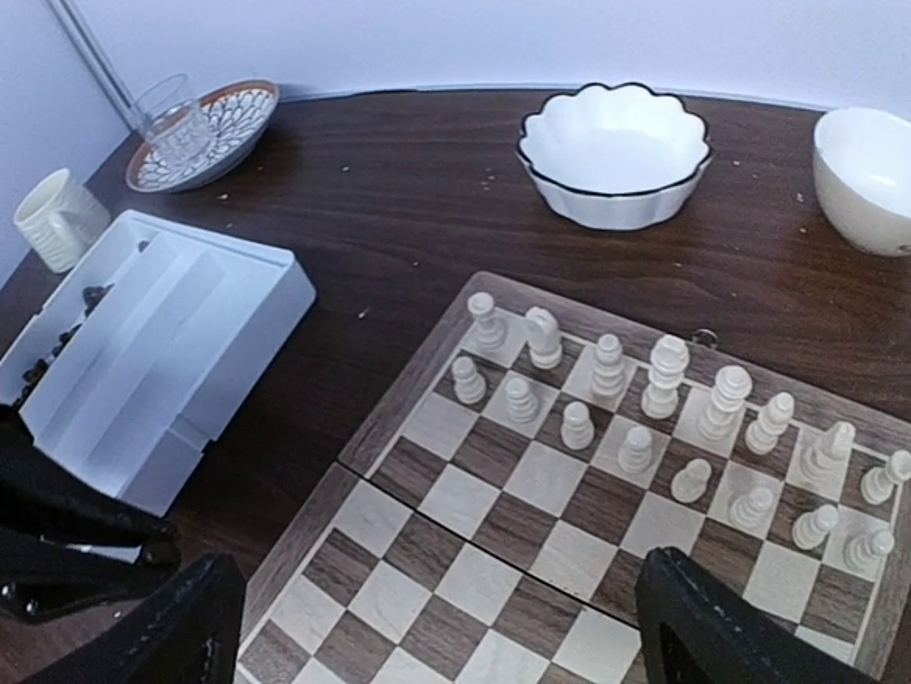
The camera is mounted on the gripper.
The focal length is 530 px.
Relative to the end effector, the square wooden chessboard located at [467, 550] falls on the right.
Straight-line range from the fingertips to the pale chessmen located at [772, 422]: 175 millimeters.
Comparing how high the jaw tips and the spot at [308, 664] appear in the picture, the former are higher.
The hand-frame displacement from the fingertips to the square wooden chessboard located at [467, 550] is 14 millimeters right, 104 millimeters down and 97 millimeters forward.
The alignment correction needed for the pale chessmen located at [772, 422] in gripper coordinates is 144 millimeters right and 36 millimeters down.
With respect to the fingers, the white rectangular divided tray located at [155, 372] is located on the left.
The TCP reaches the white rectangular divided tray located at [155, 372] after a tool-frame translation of 220 millimeters left, 112 millimeters down and 259 millimeters forward.
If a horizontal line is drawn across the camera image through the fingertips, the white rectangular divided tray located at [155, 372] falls above it.
